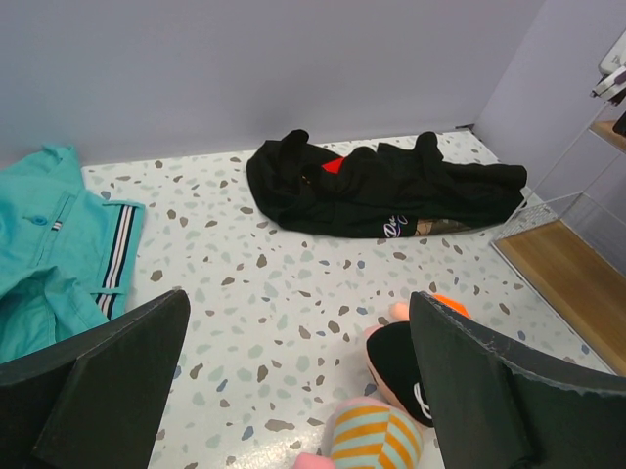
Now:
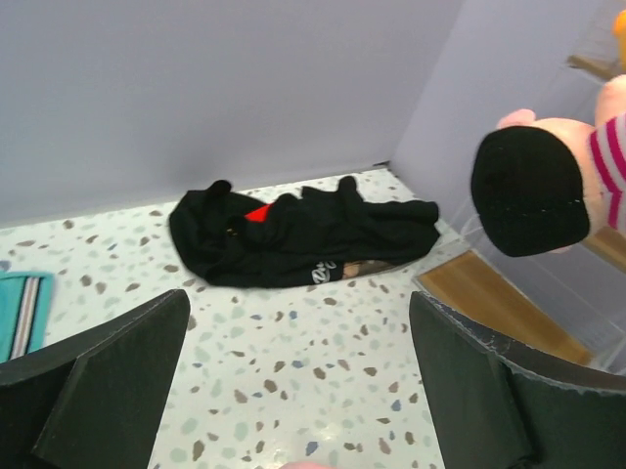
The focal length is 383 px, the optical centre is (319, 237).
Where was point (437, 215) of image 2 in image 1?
[525, 180]
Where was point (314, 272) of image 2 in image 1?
[386, 225]
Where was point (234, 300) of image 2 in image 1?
[304, 244]
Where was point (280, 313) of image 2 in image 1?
[348, 261]
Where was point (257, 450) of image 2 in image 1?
[317, 383]
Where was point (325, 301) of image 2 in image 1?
[394, 255]
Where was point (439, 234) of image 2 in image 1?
[523, 201]
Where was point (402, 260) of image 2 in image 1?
[479, 223]
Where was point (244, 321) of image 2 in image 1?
[312, 265]
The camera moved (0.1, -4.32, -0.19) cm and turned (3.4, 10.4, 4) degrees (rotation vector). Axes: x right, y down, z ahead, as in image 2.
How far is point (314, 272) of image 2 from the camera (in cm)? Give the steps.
In image 1: (386, 225)
Lens distortion: small
Corrected for the turn = (386, 225) rotated by (-3.4, -10.4, -4) degrees = (316, 246)
Disparity in y = 246 − 272 = -26 px
Pixels from centre = 246 − 237 = 9 px
Depth = (focal length × move down − pixels from centre × move ahead) ÷ disparity = (383 × (-4.32) − 9 × (-0.19)) ÷ (-26) = (-1654.56 − (-1.71)) ÷ (-26) = -1652.85 ÷ (-26) = 63.6 cm
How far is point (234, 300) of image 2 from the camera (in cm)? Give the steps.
In image 1: (304, 244)
Lens distortion: small
Corrected for the turn = (304, 244) rotated by (-3.4, -10.4, -4) degrees = (234, 271)
Disparity in y = 271 − 300 = -29 px
Pixels from centre = 271 − 237 = 34 px
Depth = (focal length × move down − pixels from centre × move ahead) ÷ disparity = (383 × (-4.32) − 34 × (-0.19)) ÷ (-29) = (-1654.56 − (-6.46)) ÷ (-29) = -1648.1 ÷ (-29) = 56.8 cm
